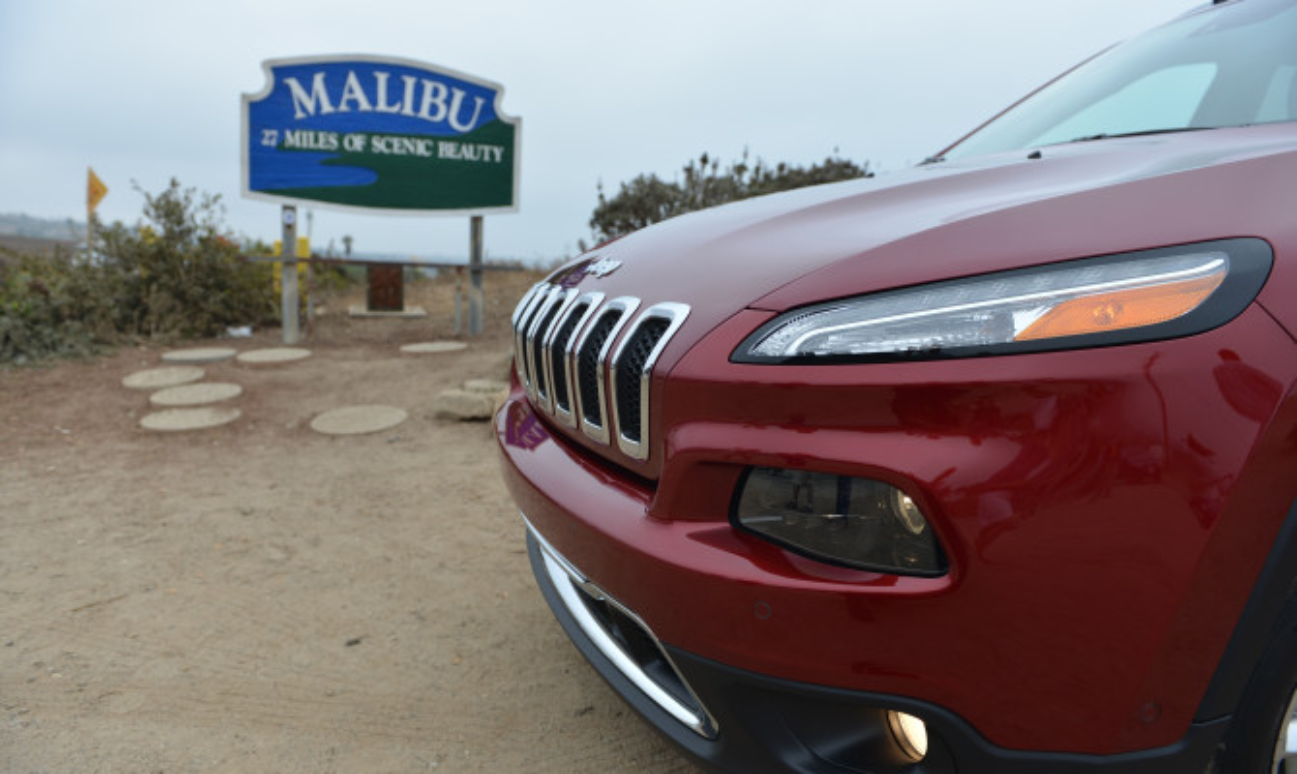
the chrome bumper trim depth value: 1389 mm
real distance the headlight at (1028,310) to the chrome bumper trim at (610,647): 748 mm
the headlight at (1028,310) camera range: 1065 mm
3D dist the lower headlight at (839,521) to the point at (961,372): 220 mm
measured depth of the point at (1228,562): 1032 mm
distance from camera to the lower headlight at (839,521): 1105 mm
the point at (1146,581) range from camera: 1023 mm
